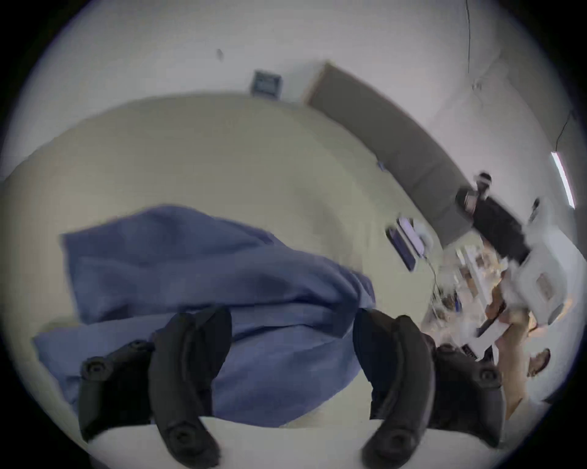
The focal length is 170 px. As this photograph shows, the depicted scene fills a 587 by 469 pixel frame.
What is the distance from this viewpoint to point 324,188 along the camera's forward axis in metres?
0.438

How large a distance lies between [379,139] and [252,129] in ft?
1.937

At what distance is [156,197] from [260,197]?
0.635ft

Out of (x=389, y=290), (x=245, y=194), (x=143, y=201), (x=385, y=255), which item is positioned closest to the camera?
(x=143, y=201)

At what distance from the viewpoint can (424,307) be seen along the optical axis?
15.75 inches

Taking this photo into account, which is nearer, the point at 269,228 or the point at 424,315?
the point at 269,228

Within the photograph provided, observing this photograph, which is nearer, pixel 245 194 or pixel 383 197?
pixel 245 194

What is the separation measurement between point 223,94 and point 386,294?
3.243 ft

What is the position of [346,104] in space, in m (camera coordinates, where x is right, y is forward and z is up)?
(0.277, 0.714, 0.689)

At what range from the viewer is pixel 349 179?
1.723 ft

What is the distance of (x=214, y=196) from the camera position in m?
0.284

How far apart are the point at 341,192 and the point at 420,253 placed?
39.3 cm

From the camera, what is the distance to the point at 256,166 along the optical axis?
0.373m

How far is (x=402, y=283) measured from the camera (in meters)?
0.401

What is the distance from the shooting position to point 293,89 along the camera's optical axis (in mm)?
812

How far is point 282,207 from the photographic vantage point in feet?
1.115

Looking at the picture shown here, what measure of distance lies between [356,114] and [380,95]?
0.548ft

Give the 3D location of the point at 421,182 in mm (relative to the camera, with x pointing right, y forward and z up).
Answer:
(565, 610, 234)

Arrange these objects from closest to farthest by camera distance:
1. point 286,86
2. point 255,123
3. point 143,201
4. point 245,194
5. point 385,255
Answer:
1. point 143,201
2. point 245,194
3. point 385,255
4. point 255,123
5. point 286,86

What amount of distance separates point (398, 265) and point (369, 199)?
225 millimetres

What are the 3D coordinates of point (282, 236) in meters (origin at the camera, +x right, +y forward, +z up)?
(-0.021, 0.305, -0.002)

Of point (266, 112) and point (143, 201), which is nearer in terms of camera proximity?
point (143, 201)

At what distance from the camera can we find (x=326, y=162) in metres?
0.520
